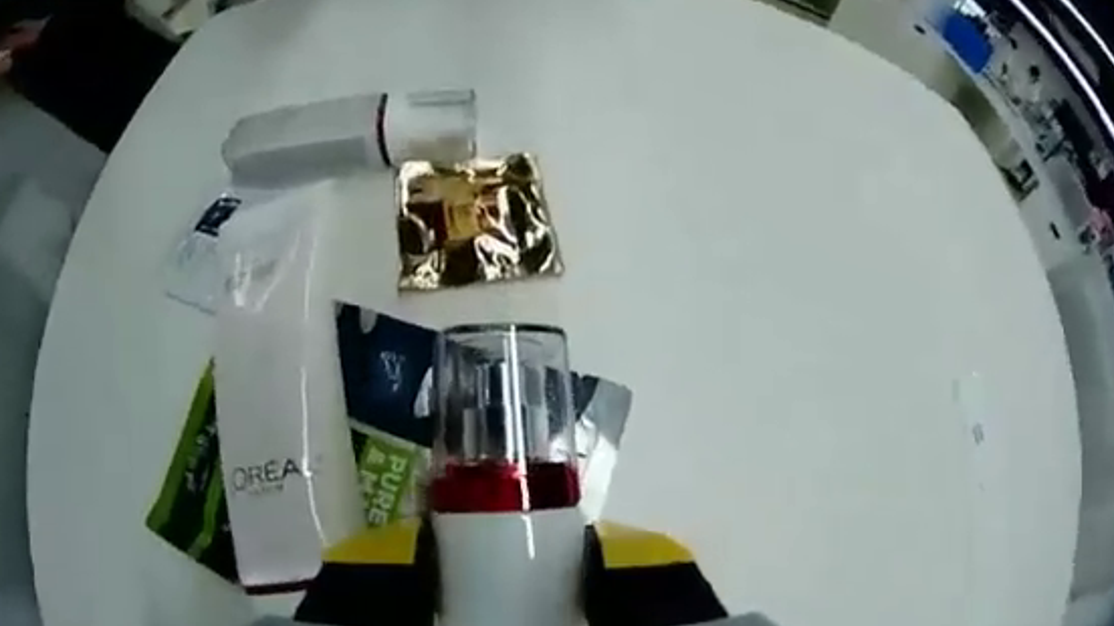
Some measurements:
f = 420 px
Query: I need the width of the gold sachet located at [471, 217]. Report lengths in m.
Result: It's about 0.063 meters across.
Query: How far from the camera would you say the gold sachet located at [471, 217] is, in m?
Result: The camera is 0.168 meters from the gold sachet located at [471, 217].
